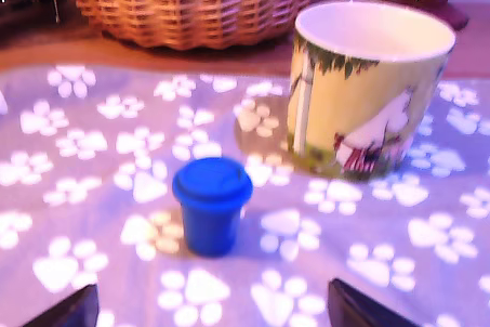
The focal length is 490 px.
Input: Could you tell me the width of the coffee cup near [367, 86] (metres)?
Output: 0.071 metres.
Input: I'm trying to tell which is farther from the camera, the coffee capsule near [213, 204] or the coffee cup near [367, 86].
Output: The coffee cup.
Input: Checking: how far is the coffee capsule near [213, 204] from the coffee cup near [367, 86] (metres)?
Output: 0.101 metres.
